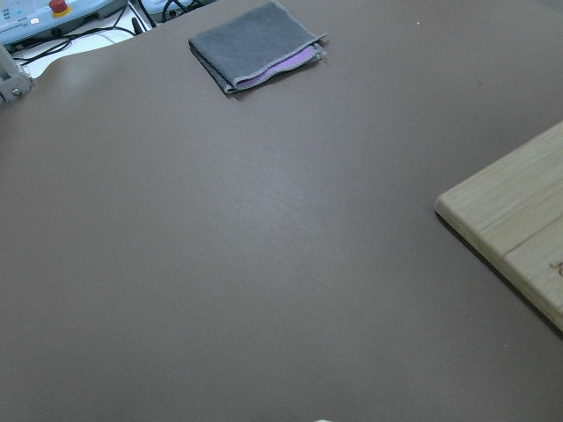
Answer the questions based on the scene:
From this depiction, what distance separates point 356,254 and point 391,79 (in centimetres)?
21.2

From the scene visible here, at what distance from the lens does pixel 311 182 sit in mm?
358

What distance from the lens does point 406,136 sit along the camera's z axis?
0.38m

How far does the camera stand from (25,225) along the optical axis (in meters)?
0.37

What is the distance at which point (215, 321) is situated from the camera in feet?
0.97

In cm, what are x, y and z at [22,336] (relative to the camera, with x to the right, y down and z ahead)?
(-19.6, 9.5, 30.5)

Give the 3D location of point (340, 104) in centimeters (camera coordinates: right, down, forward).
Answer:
(5.9, -10.7, 41.2)

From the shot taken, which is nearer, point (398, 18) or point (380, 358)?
point (380, 358)

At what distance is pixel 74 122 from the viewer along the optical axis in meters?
0.44

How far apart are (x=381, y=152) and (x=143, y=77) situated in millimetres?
293

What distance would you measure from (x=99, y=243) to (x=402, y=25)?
0.41 meters

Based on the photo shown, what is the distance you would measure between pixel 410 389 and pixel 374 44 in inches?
14.45

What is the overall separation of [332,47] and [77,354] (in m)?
0.40

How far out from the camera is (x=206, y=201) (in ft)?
1.18

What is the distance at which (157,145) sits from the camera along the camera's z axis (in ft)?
1.34

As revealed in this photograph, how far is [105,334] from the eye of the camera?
0.30 meters

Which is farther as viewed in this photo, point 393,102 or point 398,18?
point 398,18

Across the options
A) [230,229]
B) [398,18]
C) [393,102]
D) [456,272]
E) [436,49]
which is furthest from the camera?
[398,18]

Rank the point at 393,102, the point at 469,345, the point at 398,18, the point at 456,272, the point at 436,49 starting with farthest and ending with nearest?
the point at 398,18
the point at 436,49
the point at 393,102
the point at 456,272
the point at 469,345

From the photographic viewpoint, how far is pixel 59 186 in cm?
39.0

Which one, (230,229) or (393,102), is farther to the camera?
(393,102)

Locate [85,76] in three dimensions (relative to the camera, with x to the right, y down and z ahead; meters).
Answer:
(-0.238, -0.162, 0.492)

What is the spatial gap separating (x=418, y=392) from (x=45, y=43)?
83.0 centimetres
